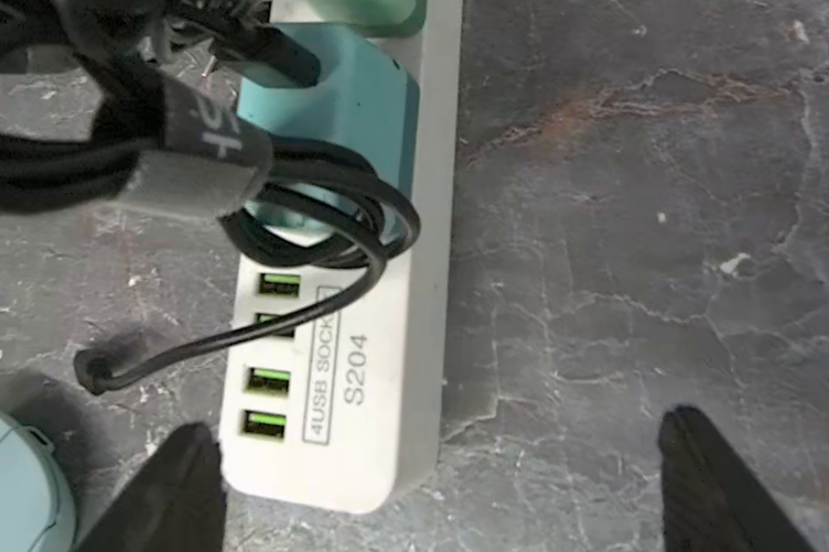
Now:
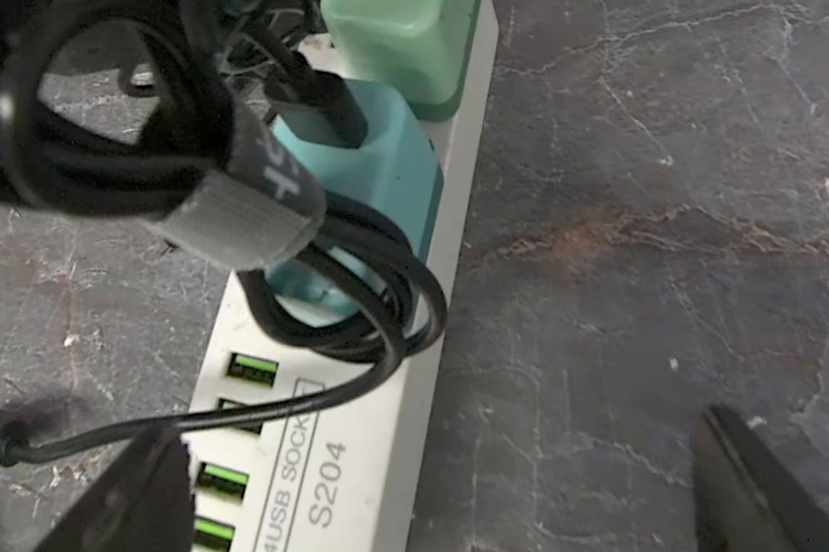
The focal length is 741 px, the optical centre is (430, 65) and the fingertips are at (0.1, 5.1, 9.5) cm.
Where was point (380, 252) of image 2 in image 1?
[341, 179]
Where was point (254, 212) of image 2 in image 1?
[200, 174]
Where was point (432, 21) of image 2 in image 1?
out of view
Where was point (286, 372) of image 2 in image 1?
[307, 282]
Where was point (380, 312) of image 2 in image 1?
[354, 229]
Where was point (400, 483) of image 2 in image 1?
[422, 358]
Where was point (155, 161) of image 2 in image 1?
[100, 152]
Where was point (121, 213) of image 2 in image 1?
[77, 201]
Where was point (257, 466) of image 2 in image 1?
[296, 364]
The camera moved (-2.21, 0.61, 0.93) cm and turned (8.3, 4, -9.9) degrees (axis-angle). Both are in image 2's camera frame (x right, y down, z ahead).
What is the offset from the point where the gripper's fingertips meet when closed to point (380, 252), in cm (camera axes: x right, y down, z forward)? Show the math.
In image 1: (341, 179)
Lens distortion: small
With the camera's turn undone = (341, 179) rotated by (-8.3, -4, 9.9) degrees = (256, 271)
Disparity in x = 256 - 380 = -124 px
Pixels from centre = 256 - 430 = -174 px
Depth = (focal length · move right - pixels from centre · move ahead) / disparity = (741 · (-2.21) - (-174) · 0.93) / (-124) = (-1637.61 - (-161.82)) / (-124) = -1475.79 / (-124) = 11.9 cm
Right of the camera ≈ -0.8 cm
Down from the camera ≈ 2.8 cm
From the fingertips = (right, down, depth) - fingertips = (-0.8, 2.8, 11.9) - (0.1, 5.1, 9.5) = (-0.9, -2.3, 2.4) cm
Would closing now pinch that exact spot? no
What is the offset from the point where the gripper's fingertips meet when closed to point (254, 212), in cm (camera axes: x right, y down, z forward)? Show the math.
In image 1: (200, 174)
Lens distortion: small
With the camera's turn undone = (200, 174) rotated by (-8.3, -4, 9.9) degrees = (109, 242)
Disparity in x = 109 - 254 = -145 px
Pixels from centre = 109 - 430 = -321 px
Depth = (focal length · move right - pixels from centre · move ahead) / disparity = (741 · (-2.21) - (-321) · 0.93) / (-145) = (-1637.61 - (-298.53)) / (-145) = -1339.08 / (-145) = 9.2 cm
Right of the camera = (x - centre x) · depth / focal length = (254 - 430) · 9.2 / 741 = -2.2 cm
Down from the camera = (y - centre y) · depth / focal length = (212 - 65) · 9.2 / 741 = 1.8 cm
From the fingertips = (right, down, depth) - fingertips = (-2.2, 1.8, 9.2) - (0.1, 5.1, 9.5) = (-2.3, -3.3, -0.3) cm
Would closing now pinch that exact spot? no
